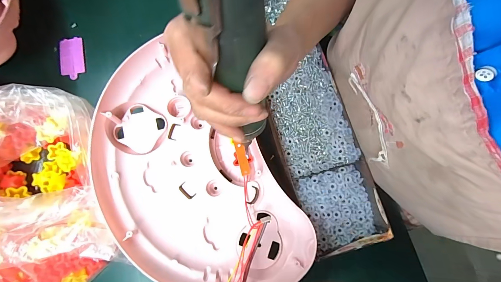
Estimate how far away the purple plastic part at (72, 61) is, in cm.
39.5
